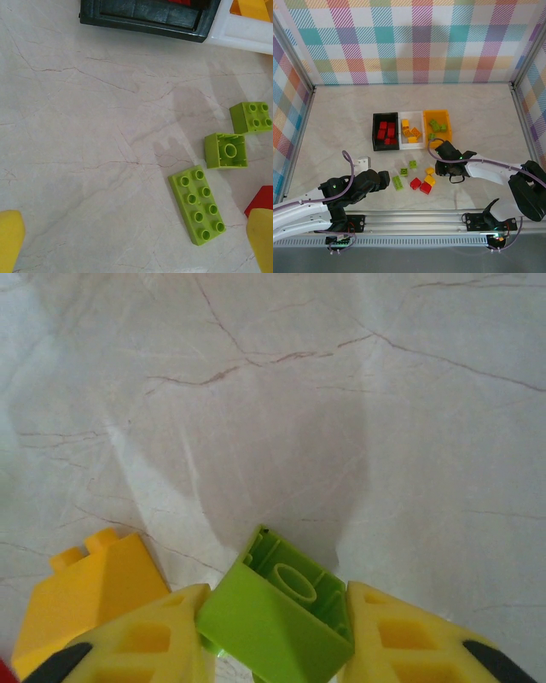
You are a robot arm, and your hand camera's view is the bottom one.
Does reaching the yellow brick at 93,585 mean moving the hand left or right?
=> Left
